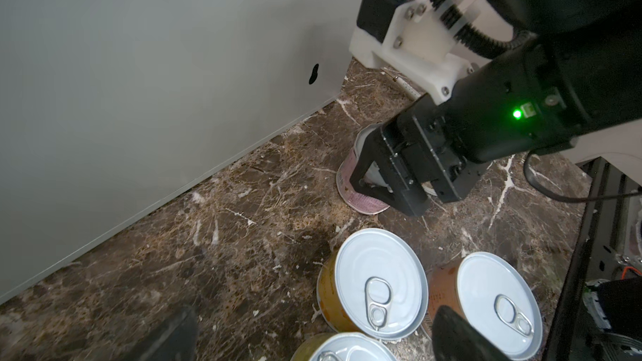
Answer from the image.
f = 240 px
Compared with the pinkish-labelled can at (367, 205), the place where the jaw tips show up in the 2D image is lower.
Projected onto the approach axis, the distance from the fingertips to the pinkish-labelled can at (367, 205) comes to 6.3 in.
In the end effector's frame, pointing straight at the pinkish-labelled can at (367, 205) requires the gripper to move down.
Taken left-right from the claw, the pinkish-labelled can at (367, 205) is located 2.4 in to the right.
